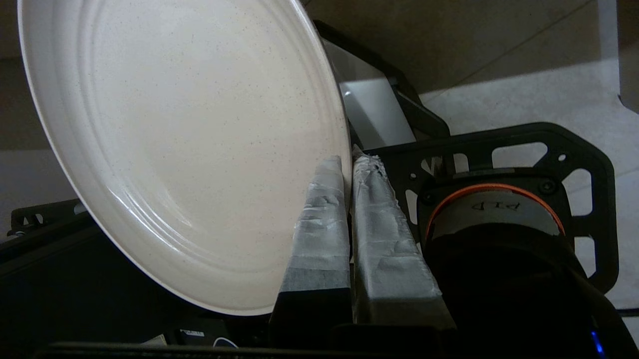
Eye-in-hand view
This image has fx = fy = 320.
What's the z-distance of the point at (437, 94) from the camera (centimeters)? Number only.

76.4

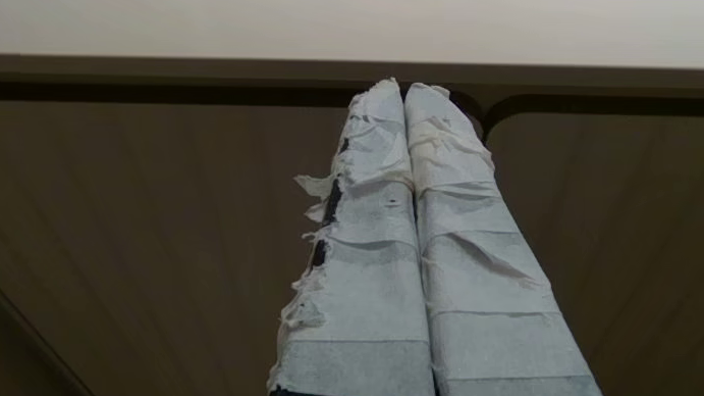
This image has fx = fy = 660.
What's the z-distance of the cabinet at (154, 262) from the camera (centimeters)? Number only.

57.2

